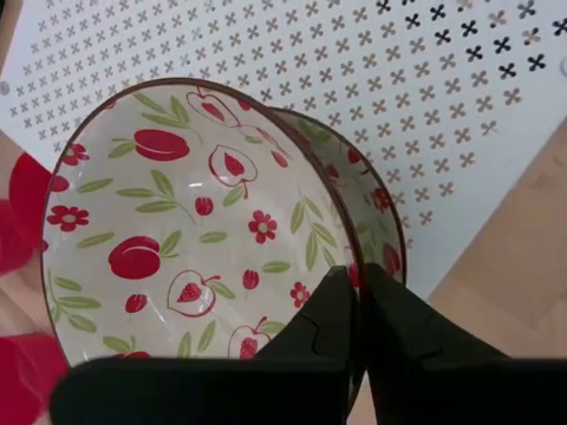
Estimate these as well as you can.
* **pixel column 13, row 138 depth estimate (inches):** 11.7
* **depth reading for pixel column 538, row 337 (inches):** 11.5
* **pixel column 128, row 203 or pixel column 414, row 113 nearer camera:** pixel column 128, row 203
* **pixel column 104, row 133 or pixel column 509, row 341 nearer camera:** pixel column 104, row 133
